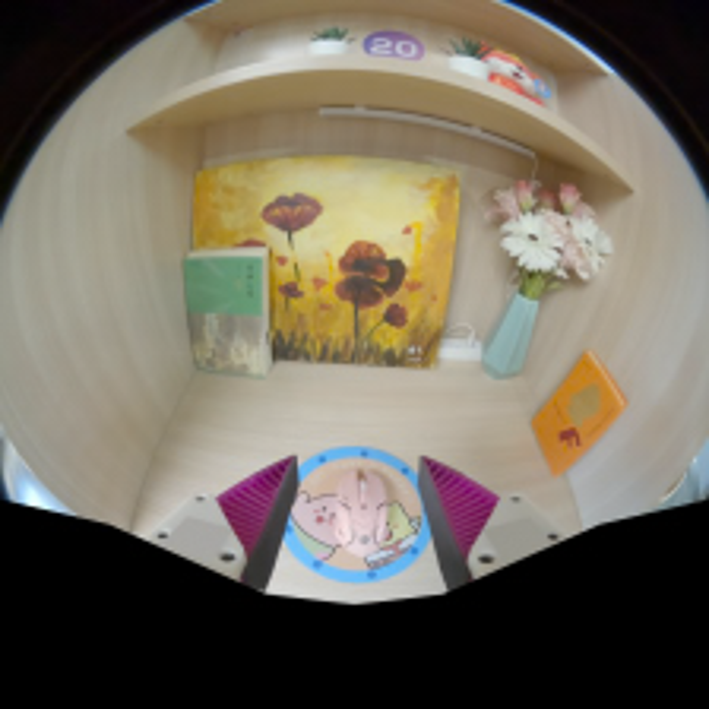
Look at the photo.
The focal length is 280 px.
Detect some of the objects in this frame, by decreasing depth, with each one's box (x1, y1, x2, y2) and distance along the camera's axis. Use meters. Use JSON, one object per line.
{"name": "white power strip", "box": [437, 339, 481, 361], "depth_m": 0.598}
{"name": "light blue vase", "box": [481, 294, 538, 380], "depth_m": 0.506}
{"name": "yellow flower painting", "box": [193, 155, 459, 367], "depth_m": 0.455}
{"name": "green book", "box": [184, 247, 272, 377], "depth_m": 0.452}
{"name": "white and pink flower", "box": [487, 180, 614, 298], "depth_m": 0.326}
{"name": "round blue cartoon coaster", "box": [285, 446, 430, 582], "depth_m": 0.303}
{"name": "red and white toy figurine", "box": [332, 468, 389, 557], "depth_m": 0.286}

